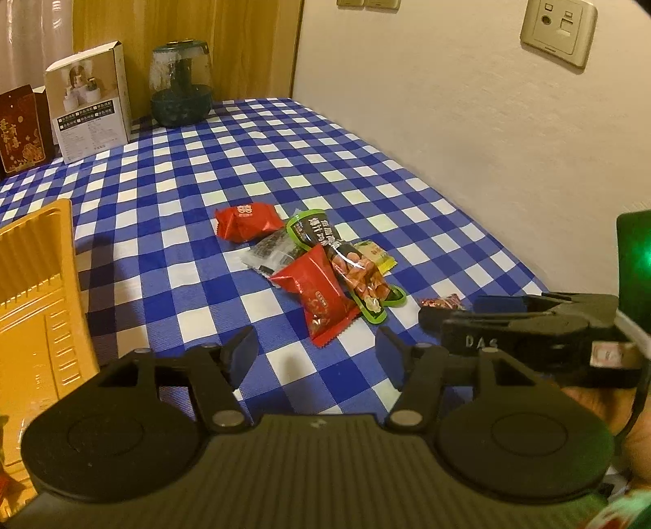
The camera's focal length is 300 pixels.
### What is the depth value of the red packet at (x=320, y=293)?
around 21.8 centimeters

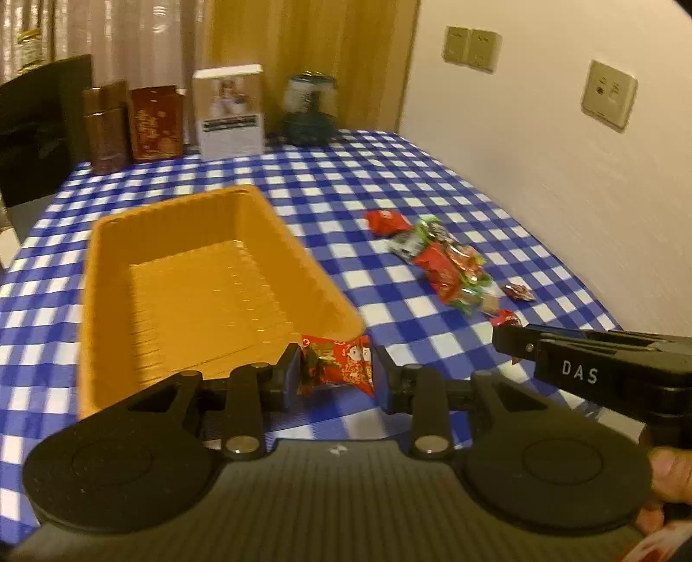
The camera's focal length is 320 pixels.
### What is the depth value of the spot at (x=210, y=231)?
around 38.7 centimeters

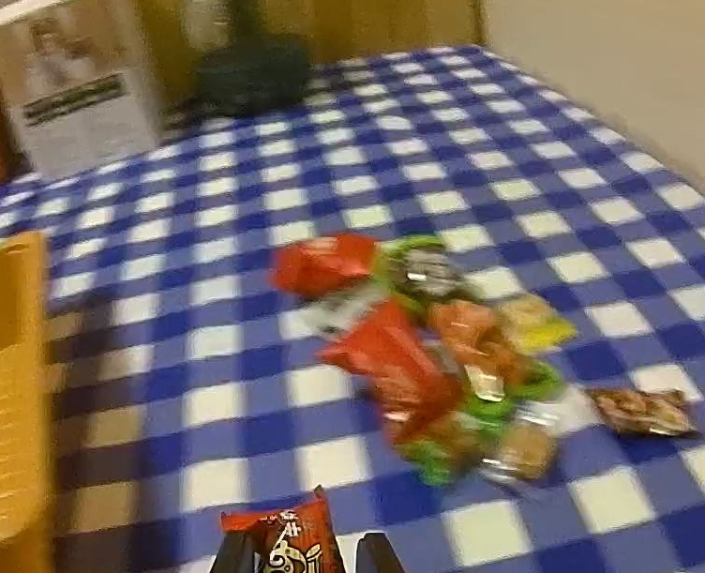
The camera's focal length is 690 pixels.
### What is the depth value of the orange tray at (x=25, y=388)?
around 28.3 centimeters

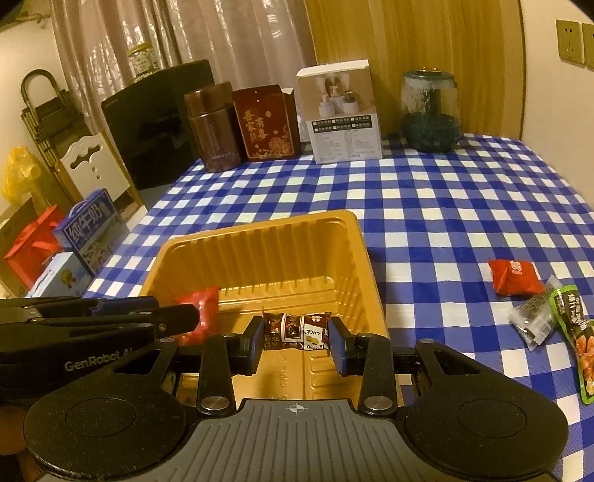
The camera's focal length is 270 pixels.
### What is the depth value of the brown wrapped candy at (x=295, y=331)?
around 13.2 centimeters

